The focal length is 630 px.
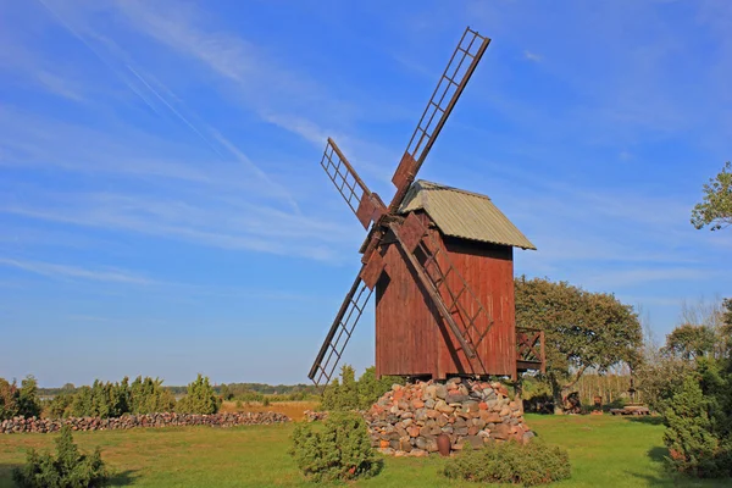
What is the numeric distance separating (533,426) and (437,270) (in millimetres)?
12176

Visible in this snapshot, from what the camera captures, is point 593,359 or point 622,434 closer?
point 622,434

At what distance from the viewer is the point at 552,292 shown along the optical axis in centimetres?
3788

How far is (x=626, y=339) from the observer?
3703 cm

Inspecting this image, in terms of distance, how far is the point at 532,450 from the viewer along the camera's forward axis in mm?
14594

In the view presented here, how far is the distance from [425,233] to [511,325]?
4791mm

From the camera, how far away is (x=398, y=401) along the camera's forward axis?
19.5 meters

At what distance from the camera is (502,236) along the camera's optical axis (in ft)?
68.4

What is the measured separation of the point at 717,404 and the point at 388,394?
382 inches

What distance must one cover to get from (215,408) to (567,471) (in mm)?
21952

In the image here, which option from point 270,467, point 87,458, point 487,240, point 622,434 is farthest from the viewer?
point 622,434

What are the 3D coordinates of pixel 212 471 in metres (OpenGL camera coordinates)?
(-3.93, -5.84, -16.12)

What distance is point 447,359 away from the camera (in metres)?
18.9

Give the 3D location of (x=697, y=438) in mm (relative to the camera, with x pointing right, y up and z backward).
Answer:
(7488, -4399, -14195)

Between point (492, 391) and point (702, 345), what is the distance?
2214 cm

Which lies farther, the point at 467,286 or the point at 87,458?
the point at 467,286

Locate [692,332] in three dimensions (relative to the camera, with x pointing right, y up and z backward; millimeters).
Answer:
(19295, -5229, -37125)

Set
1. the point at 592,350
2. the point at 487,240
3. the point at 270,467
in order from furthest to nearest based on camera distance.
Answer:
the point at 592,350, the point at 487,240, the point at 270,467

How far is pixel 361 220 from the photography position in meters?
21.5

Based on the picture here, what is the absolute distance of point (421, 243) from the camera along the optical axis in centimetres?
1952

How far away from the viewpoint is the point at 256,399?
4681 cm

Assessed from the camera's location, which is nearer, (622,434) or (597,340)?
(622,434)

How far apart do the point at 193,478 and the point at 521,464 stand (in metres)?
7.69
